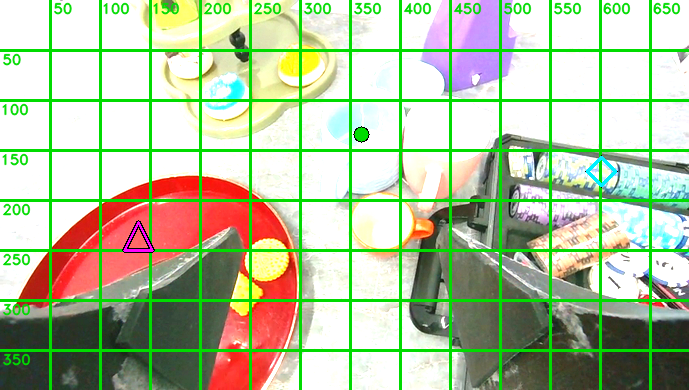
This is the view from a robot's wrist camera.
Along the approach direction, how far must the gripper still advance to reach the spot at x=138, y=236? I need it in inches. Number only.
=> 5.8
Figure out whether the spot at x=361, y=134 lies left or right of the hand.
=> right
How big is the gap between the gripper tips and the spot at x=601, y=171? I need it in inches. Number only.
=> 13.2
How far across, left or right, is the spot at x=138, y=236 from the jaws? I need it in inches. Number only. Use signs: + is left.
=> +9.6
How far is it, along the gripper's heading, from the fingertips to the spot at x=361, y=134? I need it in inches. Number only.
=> 10.3
